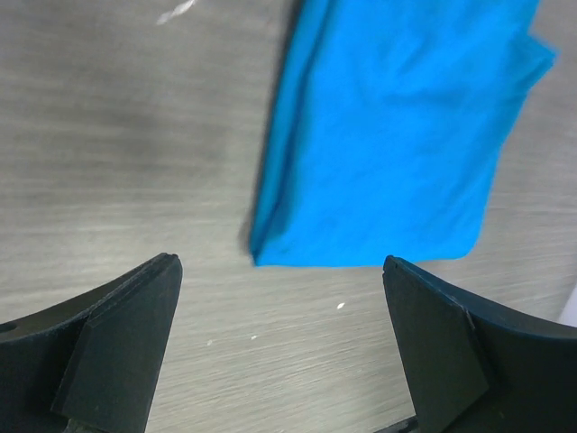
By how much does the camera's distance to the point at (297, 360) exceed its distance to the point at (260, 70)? ~10.6 centimetres
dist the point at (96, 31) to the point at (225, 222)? ~11.6 centimetres
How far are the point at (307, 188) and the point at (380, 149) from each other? ~6.2 centimetres
